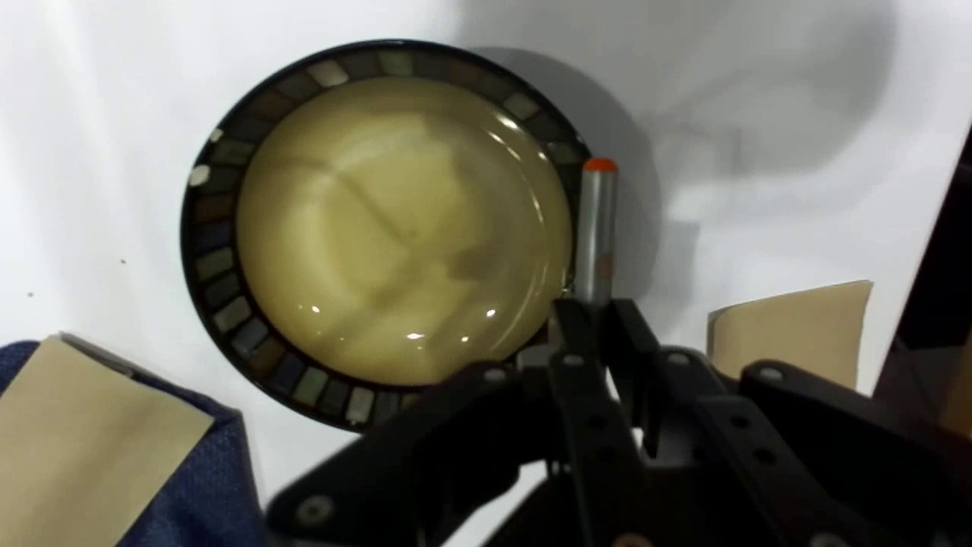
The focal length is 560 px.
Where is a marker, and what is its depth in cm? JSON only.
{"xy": [597, 228], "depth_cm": 15.9}
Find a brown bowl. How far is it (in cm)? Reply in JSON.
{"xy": [356, 236], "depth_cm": 30.3}
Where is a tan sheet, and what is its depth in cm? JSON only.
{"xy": [798, 334], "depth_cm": 36.4}
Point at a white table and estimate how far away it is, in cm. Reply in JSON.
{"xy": [83, 143], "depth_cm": 27.9}
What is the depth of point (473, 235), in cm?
30.7
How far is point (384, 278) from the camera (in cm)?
31.4
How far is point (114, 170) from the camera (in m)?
0.286
